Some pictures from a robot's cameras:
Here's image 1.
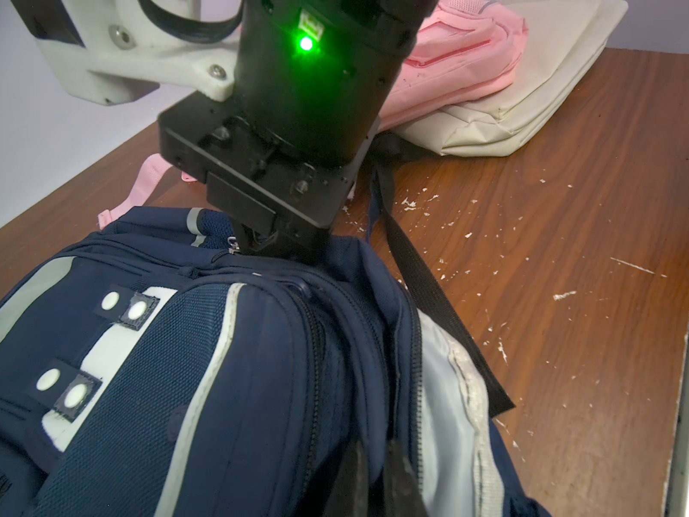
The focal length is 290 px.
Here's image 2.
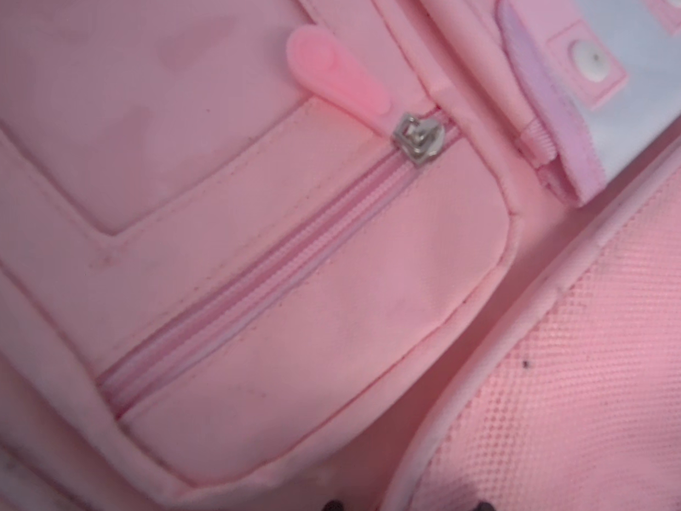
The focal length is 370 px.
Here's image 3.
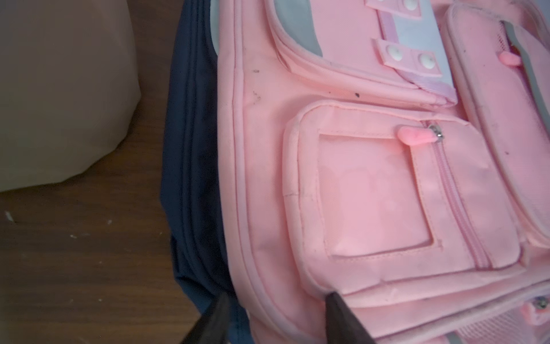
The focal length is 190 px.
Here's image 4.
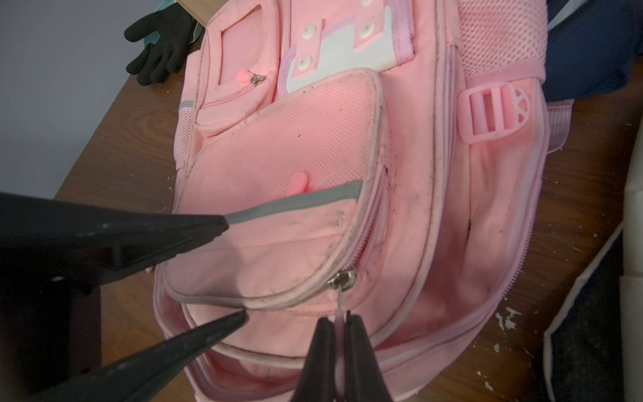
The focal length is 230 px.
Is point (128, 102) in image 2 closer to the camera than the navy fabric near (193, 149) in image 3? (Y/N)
Y
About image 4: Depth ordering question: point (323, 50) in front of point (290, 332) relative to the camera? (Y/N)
N
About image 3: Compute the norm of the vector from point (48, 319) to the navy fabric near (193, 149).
0.13 m
